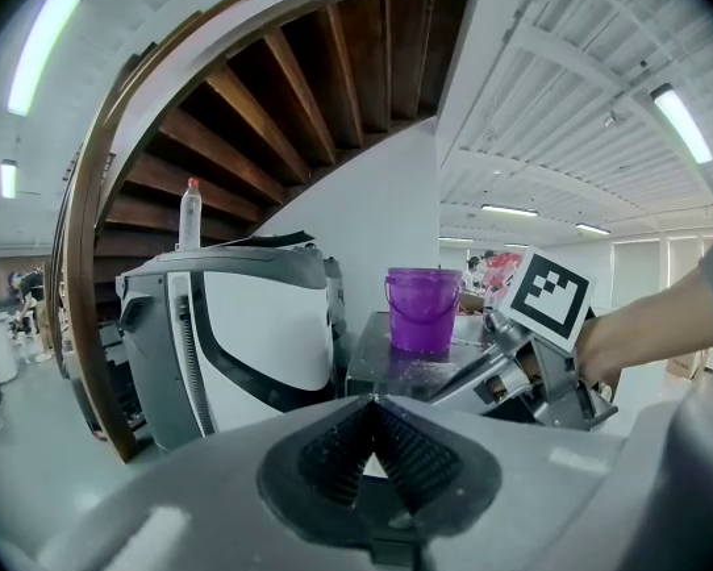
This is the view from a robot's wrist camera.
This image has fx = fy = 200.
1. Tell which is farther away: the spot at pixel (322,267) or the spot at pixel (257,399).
the spot at pixel (322,267)
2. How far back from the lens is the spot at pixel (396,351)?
36.4 cm
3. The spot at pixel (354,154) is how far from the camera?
152.7 cm
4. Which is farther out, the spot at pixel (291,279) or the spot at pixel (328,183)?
the spot at pixel (328,183)
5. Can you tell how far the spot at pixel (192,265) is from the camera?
40.2 cm
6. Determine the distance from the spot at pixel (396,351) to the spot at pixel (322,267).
39.2 cm
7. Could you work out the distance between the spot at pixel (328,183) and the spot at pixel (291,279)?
142.0 cm
